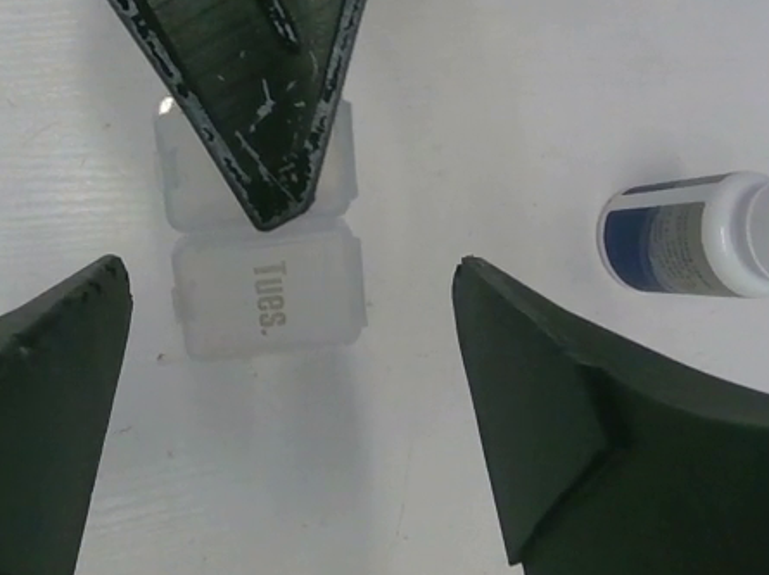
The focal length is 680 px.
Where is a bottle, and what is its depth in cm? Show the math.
Pixel: (730, 235)
Opposite edges: (724, 175), (724, 296)
Size in the image = 296 − 175 = 121 px
True size ≈ 4.8 cm
Distance from the camera = focal length × true size / size in the image = 680 × 4.8 / 121 = 27.0 cm
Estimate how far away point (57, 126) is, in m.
0.258
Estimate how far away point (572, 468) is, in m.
0.090
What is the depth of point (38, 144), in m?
0.256
